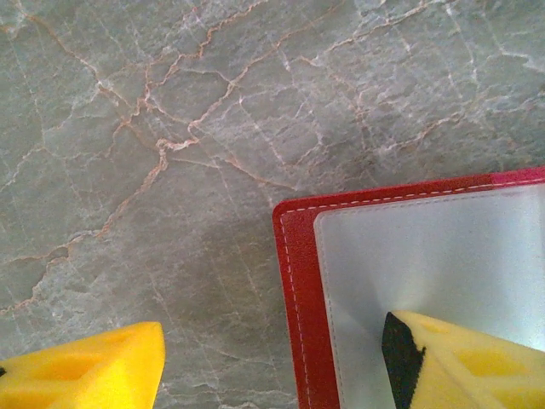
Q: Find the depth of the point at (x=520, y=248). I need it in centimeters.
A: approx. 8.7 centimeters
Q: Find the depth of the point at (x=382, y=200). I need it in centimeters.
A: approx. 9.3 centimeters
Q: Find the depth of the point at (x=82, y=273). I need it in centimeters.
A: approx. 12.1 centimeters
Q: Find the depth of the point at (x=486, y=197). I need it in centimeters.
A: approx. 8.7 centimeters
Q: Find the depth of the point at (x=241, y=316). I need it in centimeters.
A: approx. 10.9 centimeters
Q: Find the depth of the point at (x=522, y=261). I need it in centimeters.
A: approx. 8.7 centimeters
